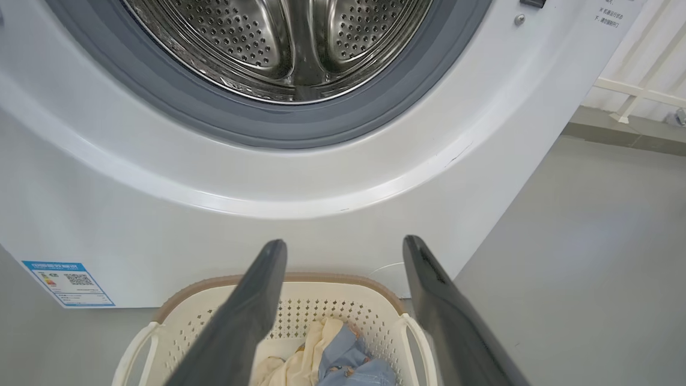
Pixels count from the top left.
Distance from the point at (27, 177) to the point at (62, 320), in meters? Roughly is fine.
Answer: approx. 0.29 meters
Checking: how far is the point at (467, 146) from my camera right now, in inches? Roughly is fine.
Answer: approx. 12 inches
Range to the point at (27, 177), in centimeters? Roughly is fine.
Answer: approx. 26 centimeters
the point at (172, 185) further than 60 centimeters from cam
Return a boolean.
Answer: false
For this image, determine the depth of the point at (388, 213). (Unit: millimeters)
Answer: approx. 348 millimeters
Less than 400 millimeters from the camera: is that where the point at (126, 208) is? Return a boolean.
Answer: true
